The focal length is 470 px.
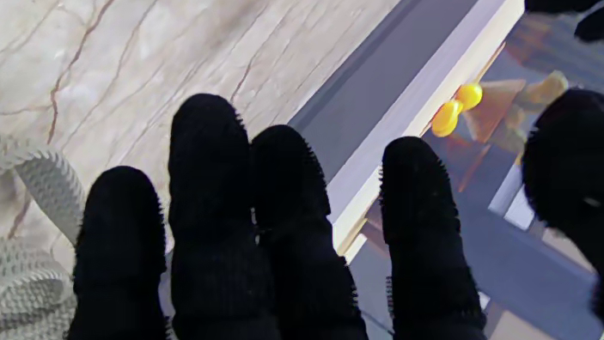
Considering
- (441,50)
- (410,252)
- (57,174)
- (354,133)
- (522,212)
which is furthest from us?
(441,50)

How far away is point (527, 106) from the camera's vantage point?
1.799 feet

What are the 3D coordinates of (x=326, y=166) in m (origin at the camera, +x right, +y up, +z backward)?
(0.028, 0.003, -0.519)

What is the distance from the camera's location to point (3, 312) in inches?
9.94

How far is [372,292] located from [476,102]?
0.873 feet

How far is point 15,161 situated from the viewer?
0.622 feet

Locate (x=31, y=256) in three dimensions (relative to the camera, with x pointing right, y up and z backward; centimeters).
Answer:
(-13.3, -4.3, -23.9)

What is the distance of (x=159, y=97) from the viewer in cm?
29.2

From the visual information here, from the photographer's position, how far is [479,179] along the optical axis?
503mm

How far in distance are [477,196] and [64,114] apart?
40.3 cm

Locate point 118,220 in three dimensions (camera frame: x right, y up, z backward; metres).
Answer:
(-0.040, -0.011, -0.105)

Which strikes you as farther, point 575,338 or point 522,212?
point 522,212

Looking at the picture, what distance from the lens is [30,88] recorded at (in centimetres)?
20.6

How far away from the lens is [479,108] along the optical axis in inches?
21.66

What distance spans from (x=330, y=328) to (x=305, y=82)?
17.25 inches

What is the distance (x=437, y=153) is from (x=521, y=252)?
137 mm

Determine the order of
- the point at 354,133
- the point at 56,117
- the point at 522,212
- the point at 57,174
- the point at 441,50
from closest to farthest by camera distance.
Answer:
the point at 57,174 < the point at 56,117 < the point at 522,212 < the point at 354,133 < the point at 441,50

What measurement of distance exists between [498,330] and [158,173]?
33.4cm

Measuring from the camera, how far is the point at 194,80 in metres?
0.317

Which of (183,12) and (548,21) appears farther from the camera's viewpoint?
(548,21)

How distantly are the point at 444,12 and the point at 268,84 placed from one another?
0.331 meters

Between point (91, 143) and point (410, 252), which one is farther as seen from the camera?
point (91, 143)

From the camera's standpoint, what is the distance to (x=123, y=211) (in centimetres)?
10.6
